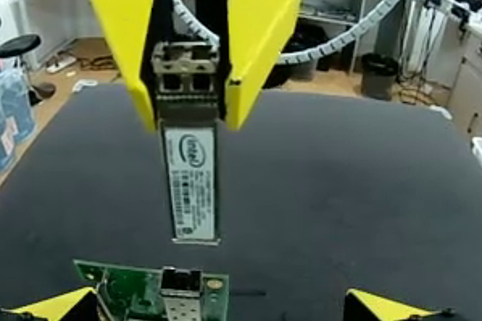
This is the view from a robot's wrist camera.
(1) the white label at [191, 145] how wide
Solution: Looks like 1.5 centimeters.
